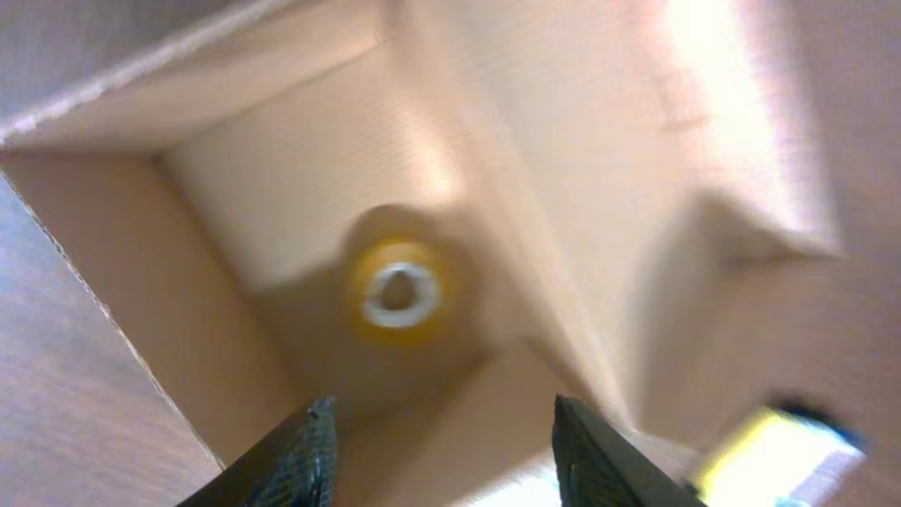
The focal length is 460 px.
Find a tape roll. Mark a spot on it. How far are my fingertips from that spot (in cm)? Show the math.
Where the fingertips would meet: pixel (445, 419), depth ≈ 9.5 cm
Tape roll: pixel (399, 279), depth ≈ 25.4 cm
Forward = object depth - fingertip depth = 25.4 - 9.5 = 15.9 cm
Right of the fingertips ≈ -2.6 cm
Down from the fingertips ≈ -1.9 cm
Total distance = √(forward² + right² + down²) = √(15.9² + (-2.6)² + (-1.9)²) = 16.2 cm
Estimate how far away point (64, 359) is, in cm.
24.1
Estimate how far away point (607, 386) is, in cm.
17.9
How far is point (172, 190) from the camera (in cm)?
22.6
